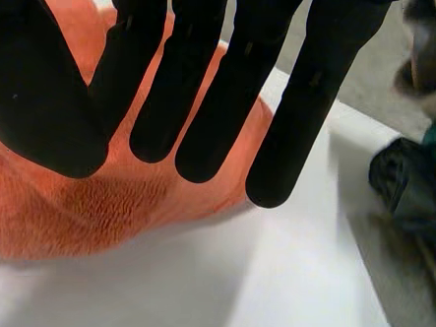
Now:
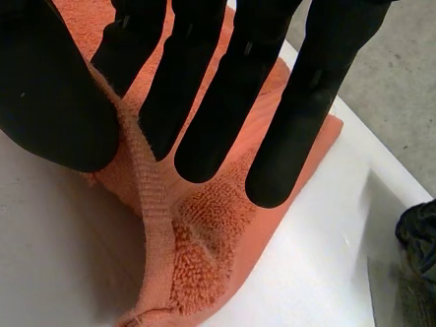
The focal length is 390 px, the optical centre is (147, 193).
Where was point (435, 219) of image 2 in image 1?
[392, 161]
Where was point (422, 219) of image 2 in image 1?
[385, 163]
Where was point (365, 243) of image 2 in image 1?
[342, 202]
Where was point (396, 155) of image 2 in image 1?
[354, 106]
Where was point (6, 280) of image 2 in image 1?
out of view
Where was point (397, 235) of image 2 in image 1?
[370, 184]
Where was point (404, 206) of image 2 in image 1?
[372, 153]
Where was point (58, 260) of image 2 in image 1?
[79, 315]
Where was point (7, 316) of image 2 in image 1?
out of view
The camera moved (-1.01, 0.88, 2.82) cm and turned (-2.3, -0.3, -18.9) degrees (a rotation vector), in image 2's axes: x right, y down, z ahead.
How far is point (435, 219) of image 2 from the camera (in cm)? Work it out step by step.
Same point in image 1: (392, 161)
Lens distortion: too large to triangulate
Depth by eye ≈ 28.1 cm
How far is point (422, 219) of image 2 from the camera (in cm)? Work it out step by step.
Same point in image 1: (385, 163)
Lens distortion: too large to triangulate
Depth by eye ≈ 30.2 cm
